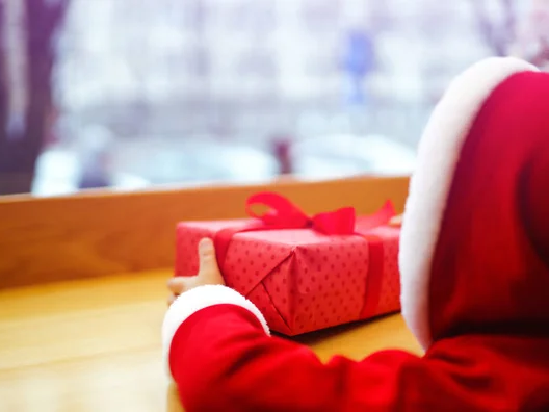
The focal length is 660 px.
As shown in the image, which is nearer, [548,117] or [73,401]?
[548,117]

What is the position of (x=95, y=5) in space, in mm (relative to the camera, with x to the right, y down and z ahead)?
(-255, -284, 935)

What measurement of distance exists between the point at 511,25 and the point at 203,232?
0.90m

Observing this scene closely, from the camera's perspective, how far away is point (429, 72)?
125cm

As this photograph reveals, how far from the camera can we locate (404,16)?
122 centimetres

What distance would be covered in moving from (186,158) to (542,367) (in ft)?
2.38

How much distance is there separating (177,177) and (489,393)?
715 mm

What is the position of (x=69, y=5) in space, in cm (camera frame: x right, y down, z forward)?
(-28, -28, 91)

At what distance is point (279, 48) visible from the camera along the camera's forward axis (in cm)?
111

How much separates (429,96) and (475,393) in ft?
3.05

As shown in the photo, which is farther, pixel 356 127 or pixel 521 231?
pixel 356 127

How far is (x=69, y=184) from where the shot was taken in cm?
94

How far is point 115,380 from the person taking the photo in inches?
21.2

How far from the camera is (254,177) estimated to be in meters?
1.09

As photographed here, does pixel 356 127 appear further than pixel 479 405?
Yes

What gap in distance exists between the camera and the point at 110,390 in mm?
516

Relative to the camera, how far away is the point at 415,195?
45 centimetres

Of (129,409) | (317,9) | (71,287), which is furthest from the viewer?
(317,9)

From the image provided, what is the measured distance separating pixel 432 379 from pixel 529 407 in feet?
0.19

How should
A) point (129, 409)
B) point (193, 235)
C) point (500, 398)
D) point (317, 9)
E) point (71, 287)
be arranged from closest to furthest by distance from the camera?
point (500, 398) < point (129, 409) < point (193, 235) < point (71, 287) < point (317, 9)

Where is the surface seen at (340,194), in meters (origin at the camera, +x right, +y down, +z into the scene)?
(0.11, -0.02, 1.11)

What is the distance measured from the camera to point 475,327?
43 centimetres

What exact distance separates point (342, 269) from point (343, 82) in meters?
0.61
